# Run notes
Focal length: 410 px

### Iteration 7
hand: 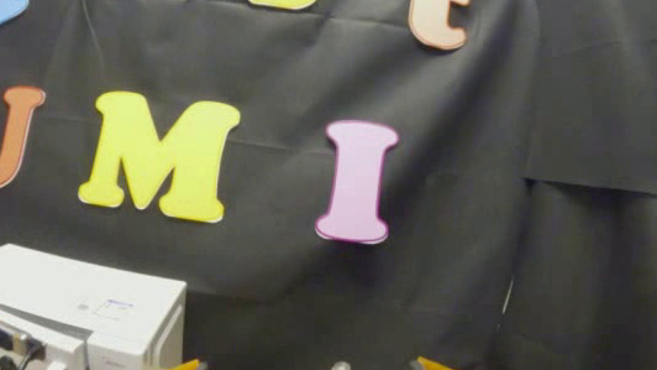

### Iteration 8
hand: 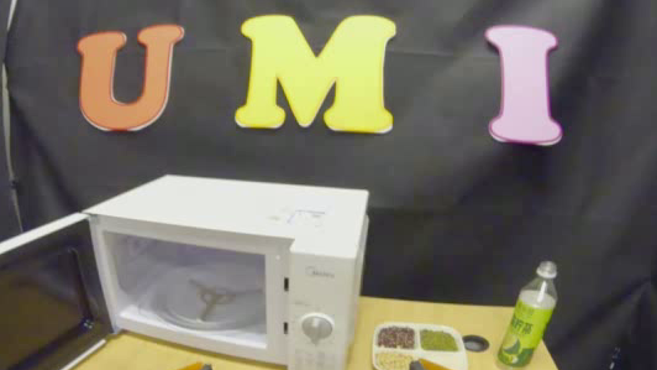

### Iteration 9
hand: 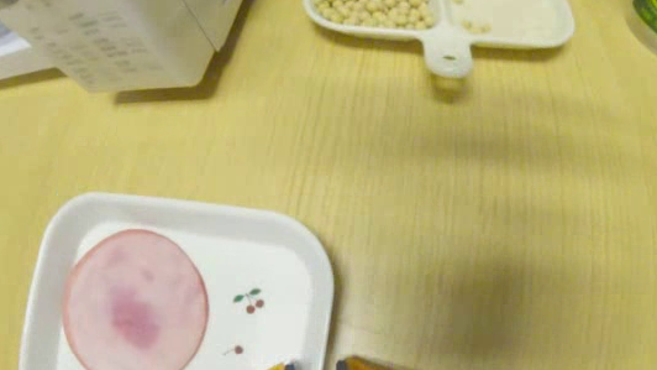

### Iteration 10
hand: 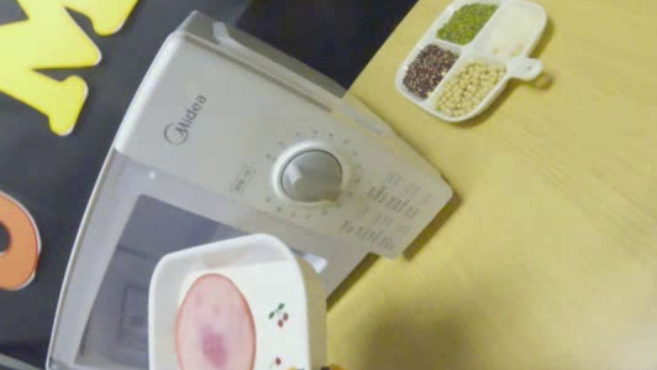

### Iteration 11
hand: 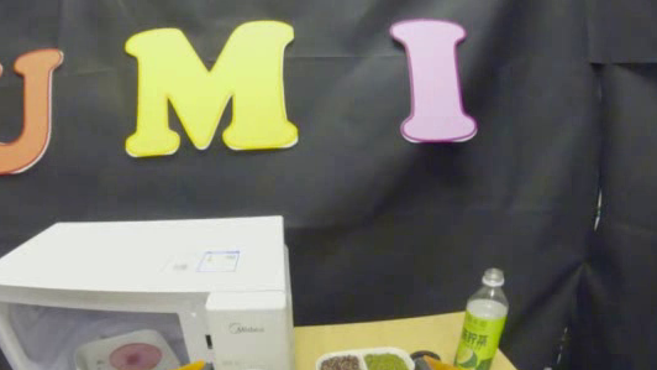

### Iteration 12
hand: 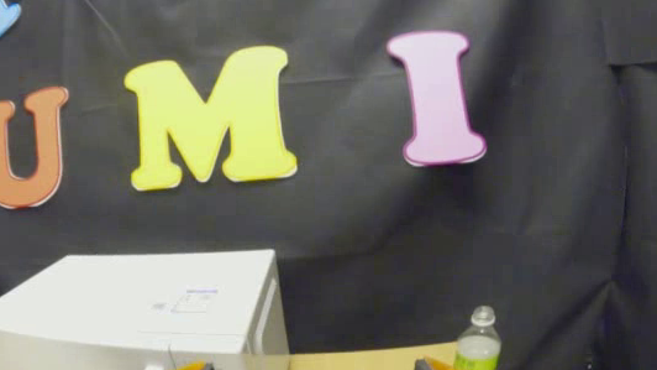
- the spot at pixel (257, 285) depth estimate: 19.8 inches
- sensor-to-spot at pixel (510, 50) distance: 28.5 inches
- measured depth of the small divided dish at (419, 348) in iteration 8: 23.5 inches
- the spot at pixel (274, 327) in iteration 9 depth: 5.7 inches
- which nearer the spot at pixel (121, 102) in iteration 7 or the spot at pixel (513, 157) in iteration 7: the spot at pixel (121, 102) in iteration 7
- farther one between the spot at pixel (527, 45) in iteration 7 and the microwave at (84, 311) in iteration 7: the spot at pixel (527, 45) in iteration 7
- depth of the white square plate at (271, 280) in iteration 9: 6.1 inches
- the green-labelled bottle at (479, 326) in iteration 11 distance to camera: 19.2 inches
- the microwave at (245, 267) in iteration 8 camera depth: 27.0 inches
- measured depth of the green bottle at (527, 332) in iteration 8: 20.0 inches
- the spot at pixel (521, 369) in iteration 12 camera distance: 32.7 inches
